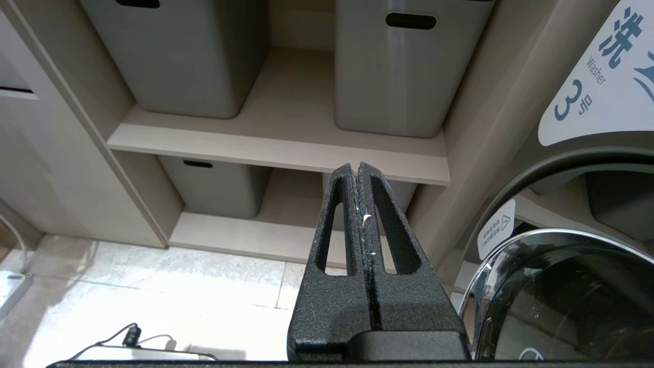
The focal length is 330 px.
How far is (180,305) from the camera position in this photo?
91.2 centimetres

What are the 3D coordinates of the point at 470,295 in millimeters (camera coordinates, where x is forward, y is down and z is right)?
(496, 166, 214)

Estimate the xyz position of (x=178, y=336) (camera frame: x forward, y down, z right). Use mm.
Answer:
(862, 394, -390)

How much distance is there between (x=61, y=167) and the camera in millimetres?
746

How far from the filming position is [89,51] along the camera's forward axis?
0.62m

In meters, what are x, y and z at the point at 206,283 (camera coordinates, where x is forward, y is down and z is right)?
(0.953, 0.282, -0.351)

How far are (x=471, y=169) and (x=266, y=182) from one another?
0.70 m

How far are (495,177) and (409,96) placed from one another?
0.22 metres

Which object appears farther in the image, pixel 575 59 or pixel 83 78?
pixel 83 78

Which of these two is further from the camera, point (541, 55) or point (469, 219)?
point (469, 219)

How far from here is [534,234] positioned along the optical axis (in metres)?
0.38

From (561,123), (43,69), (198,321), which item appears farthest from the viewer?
(198,321)

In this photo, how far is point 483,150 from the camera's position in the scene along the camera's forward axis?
530 mm

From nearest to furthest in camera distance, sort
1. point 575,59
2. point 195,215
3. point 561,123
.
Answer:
point 561,123 → point 575,59 → point 195,215

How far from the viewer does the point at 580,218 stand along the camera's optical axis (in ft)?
1.09

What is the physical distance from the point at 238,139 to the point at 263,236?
1.333 ft

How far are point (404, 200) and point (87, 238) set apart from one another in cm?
96.6

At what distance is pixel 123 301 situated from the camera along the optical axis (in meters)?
0.91

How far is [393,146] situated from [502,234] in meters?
0.34

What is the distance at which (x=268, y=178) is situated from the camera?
1.12m

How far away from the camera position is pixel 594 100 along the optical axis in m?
0.29

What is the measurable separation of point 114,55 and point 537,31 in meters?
0.71

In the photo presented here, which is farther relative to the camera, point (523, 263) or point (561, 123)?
point (523, 263)
